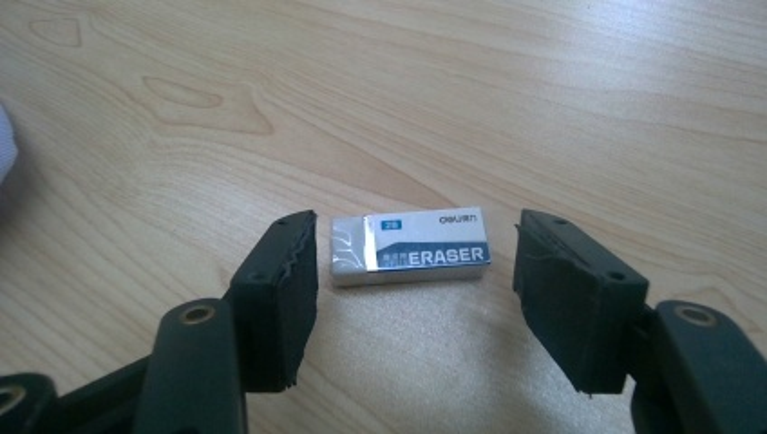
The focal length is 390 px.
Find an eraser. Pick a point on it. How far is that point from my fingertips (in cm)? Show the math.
Where the fingertips would meet: at (413, 239), depth ~ 11.2 cm
Eraser: at (395, 248), depth ~ 10.7 cm
Ahead = object depth - fingertip depth = 10.7 - 11.2 = -0.5 cm
Right of the fingertips ~ -0.5 cm
Down from the fingertips ~ 0.2 cm
Total distance = sqrt(ahead**2 + right**2 + down**2) = sqrt((-0.5)**2 + (-0.5)**2 + 0.2**2) = 0.7 cm
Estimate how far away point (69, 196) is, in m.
0.130
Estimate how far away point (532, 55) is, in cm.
15.4
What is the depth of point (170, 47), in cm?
16.1
